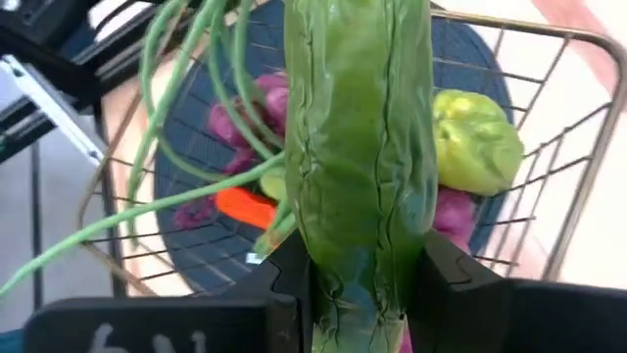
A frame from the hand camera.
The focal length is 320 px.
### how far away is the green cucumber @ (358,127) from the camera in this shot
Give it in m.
around 0.064m

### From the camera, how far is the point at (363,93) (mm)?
around 63mm

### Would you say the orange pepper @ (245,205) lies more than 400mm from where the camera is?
no

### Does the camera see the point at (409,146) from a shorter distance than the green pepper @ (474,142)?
yes

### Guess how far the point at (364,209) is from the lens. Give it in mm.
around 70mm

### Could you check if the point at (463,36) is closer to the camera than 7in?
no

